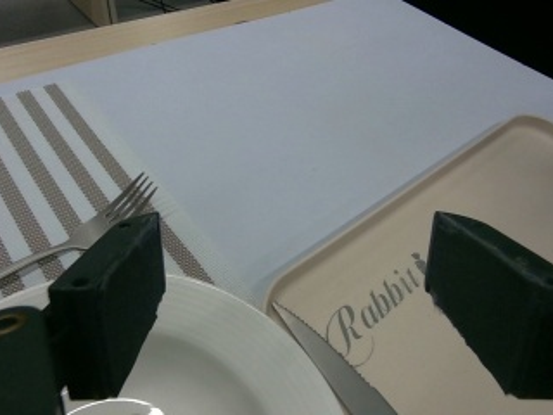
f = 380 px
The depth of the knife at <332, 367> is 0.208 m.
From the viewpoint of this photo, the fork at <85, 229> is 0.244 m away.
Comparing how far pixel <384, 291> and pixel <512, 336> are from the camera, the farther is pixel <384, 291>.
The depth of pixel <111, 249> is 0.072 m.
